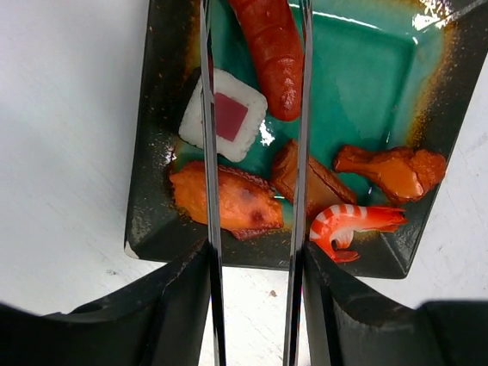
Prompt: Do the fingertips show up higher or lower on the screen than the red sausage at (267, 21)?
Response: lower

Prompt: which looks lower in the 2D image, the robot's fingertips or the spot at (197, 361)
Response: the spot at (197, 361)

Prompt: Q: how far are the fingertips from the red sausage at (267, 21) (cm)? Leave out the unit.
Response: 11.5

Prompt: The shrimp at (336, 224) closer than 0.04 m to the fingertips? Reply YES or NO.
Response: NO

